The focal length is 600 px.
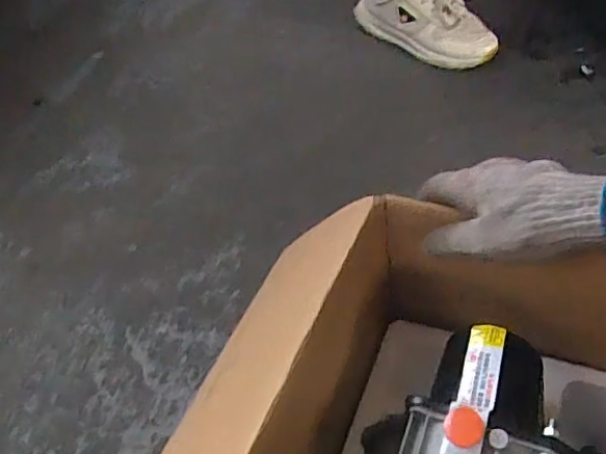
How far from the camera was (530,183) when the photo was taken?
390 mm

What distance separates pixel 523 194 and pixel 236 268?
0.51 m

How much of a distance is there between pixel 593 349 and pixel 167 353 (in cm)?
50.0

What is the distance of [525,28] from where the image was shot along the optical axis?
1.06 metres

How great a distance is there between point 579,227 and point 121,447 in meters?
0.56

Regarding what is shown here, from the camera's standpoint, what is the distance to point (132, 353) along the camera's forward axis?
0.77m

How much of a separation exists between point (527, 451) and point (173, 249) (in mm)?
637

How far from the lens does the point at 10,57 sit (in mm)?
1320

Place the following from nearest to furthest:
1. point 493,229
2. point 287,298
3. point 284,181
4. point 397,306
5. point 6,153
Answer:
1. point 493,229
2. point 287,298
3. point 397,306
4. point 284,181
5. point 6,153

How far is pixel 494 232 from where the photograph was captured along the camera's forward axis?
0.39m

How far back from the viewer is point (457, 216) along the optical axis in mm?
451

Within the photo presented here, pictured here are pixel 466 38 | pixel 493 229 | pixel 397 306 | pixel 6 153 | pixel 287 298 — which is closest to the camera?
pixel 493 229

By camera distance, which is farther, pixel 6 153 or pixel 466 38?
pixel 6 153

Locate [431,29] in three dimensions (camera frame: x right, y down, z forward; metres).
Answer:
(0.231, -0.349, 1.041)

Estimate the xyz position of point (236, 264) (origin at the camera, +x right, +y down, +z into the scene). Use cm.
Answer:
(-8.8, 5.2, 82.8)

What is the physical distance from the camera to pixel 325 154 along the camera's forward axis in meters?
0.95

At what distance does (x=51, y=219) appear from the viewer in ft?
3.04

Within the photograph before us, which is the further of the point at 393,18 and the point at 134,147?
the point at 134,147

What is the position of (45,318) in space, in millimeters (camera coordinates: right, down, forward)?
(-346, 125, 845)

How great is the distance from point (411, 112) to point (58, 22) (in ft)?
2.87

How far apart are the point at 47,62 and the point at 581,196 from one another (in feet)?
4.07

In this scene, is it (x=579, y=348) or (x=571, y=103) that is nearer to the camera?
(x=579, y=348)

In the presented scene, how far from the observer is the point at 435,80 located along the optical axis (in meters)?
1.03
